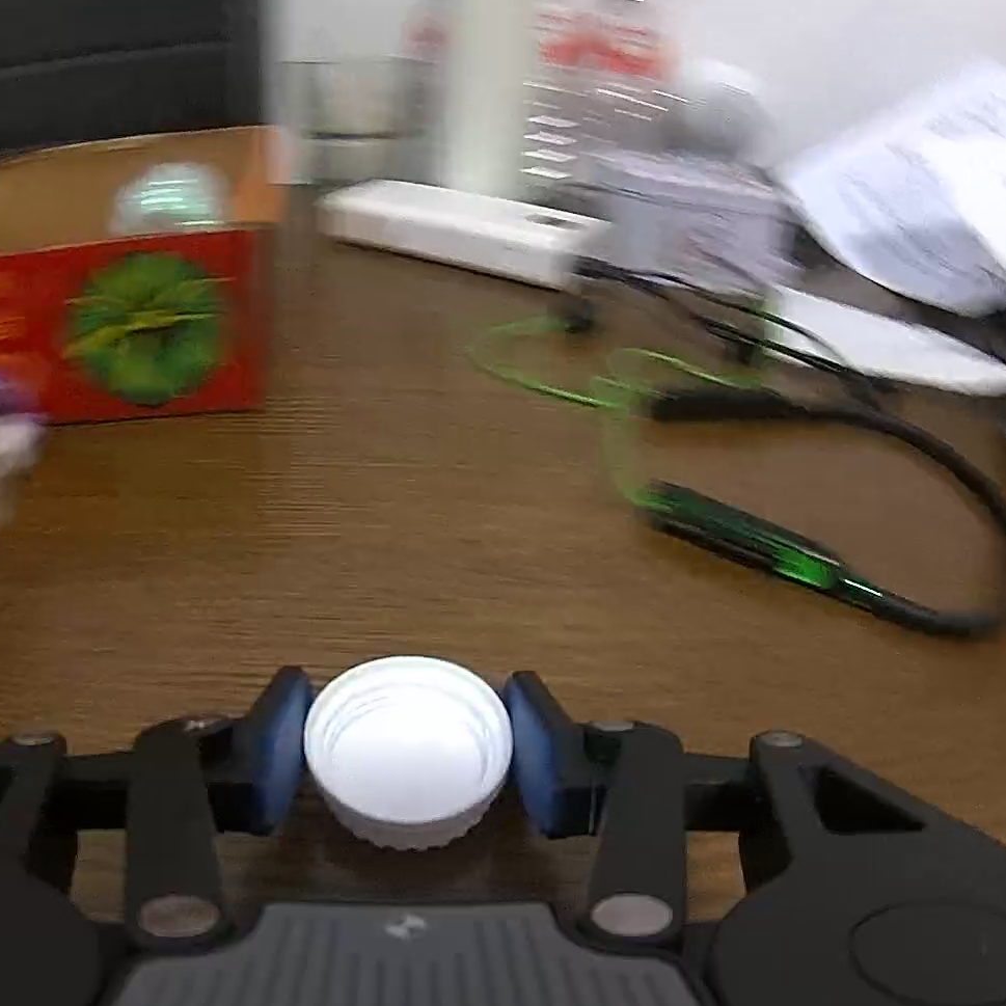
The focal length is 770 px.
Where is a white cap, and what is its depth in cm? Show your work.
Pixel: (404, 738)
Edges: (304, 752), (511, 752)
Size in pixels = 511 − 304 = 207 px
Real size ≈ 3.2 cm
Distance from the camera = focal length × real size ÷ size in pixels = 770 × 3.2 ÷ 207 = 11.9 cm
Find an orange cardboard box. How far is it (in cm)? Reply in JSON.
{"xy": [133, 326], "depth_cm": 24.0}
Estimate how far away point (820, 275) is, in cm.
46.1
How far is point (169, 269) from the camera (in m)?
0.23
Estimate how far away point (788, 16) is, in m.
0.47
